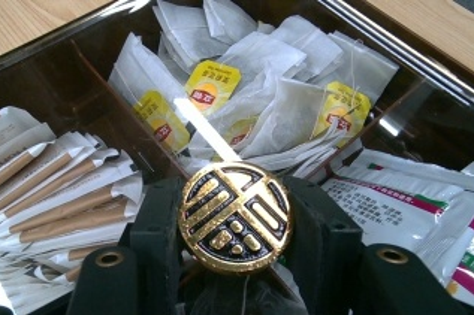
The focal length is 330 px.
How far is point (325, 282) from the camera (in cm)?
7.3
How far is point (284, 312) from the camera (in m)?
0.108
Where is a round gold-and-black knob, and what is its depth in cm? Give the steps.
Pixel: (235, 209)
Edge pixels: (235, 161), (235, 272)
Size in the image = 272 - 161 = 111 px
Actual size ~ 3.1 cm
Depth = focal length * actual size / size in the image = 330 * 3.1 / 111 = 9.2 cm
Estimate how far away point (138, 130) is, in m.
0.146
